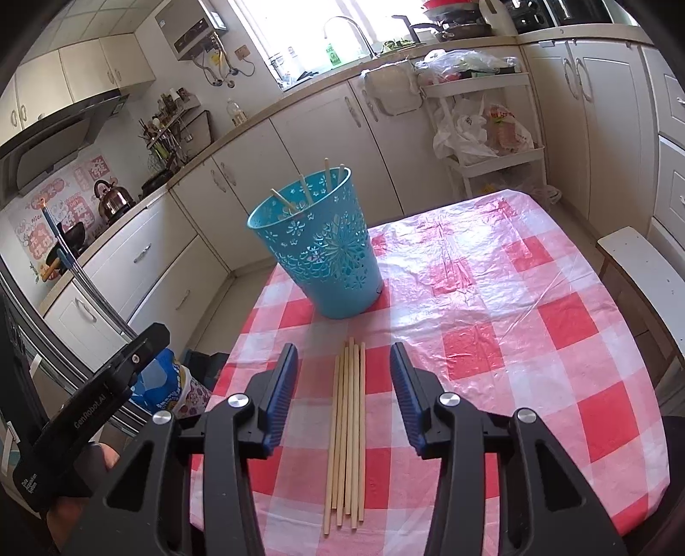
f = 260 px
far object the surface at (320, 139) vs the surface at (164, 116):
The surface at (164, 116).
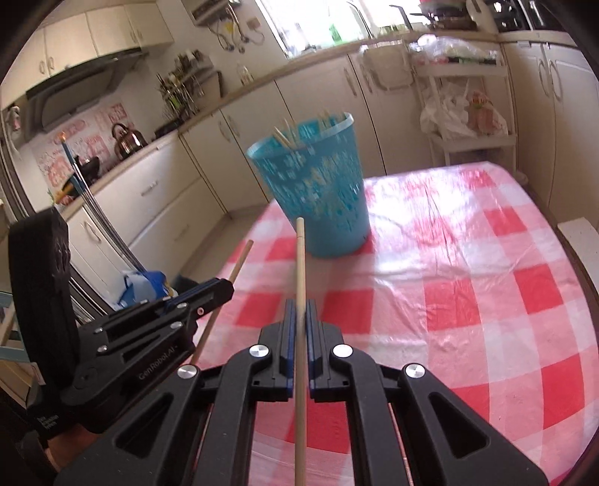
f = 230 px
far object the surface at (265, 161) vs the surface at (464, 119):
The surface at (464, 119).
